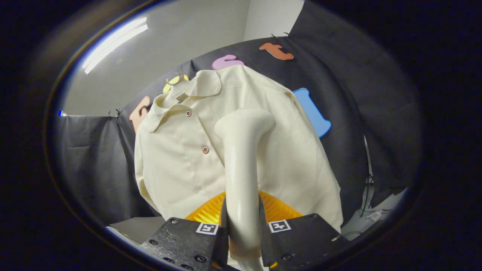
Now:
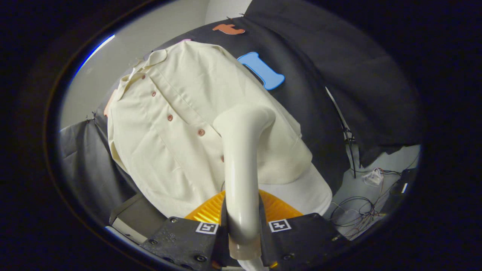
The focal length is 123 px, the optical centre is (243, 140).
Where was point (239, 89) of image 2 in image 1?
[316, 171]
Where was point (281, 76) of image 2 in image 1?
[328, 123]
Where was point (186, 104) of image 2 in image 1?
hidden
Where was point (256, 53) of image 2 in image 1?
[306, 90]
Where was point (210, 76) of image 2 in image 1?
[287, 147]
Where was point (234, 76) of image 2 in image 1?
[314, 153]
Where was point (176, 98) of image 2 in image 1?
hidden
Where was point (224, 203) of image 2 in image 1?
on the gripper
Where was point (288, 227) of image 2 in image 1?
on the gripper
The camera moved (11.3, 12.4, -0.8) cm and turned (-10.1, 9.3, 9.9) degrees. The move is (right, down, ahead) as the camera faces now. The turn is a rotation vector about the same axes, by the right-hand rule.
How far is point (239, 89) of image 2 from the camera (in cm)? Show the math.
Same point in image 1: (316, 171)
Lens distortion: too large to triangulate
Depth ≈ 22.3 cm
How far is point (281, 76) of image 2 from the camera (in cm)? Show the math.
Same point in image 1: (328, 123)
Lens distortion: too large to triangulate
Depth ≈ 55.2 cm
